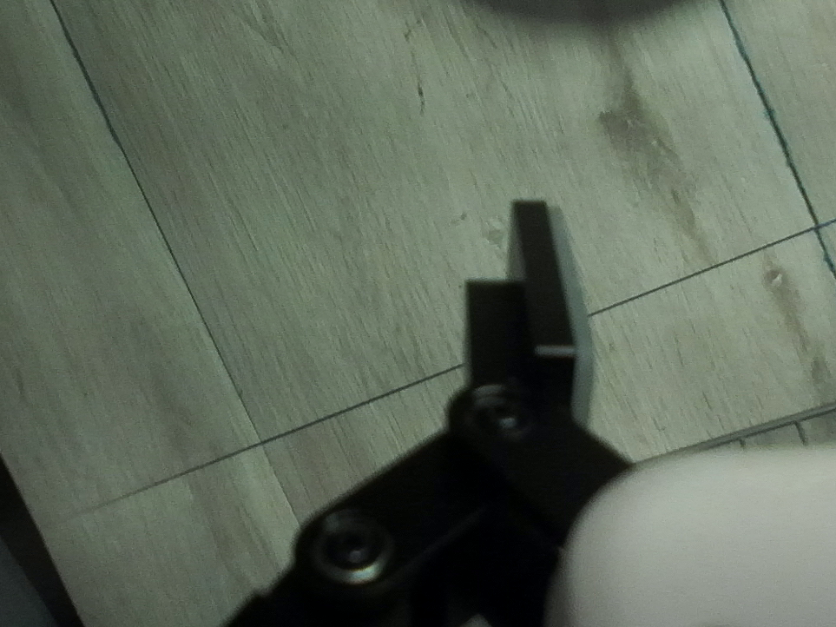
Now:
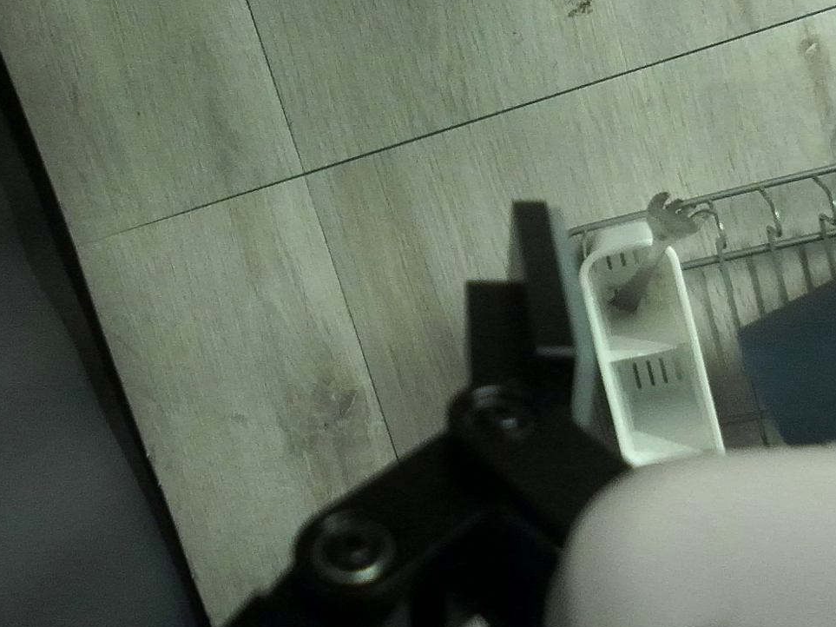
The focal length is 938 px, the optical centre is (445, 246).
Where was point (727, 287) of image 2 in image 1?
hidden
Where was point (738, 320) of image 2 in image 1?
hidden
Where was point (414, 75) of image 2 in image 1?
[362, 336]
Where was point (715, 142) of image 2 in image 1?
[687, 384]
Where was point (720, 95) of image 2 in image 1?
[686, 335]
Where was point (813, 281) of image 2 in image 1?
hidden
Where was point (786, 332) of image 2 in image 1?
hidden
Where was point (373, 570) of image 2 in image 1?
on the gripper
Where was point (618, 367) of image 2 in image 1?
out of view
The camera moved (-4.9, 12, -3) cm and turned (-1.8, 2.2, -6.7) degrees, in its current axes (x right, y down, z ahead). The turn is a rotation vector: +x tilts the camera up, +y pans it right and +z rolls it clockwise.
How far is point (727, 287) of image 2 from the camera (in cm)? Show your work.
In image 1: hidden, so can't triangulate
Estimated depth: about 50.8 cm
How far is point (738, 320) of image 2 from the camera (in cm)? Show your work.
In image 1: hidden, so can't triangulate
Estimated depth: about 51.0 cm
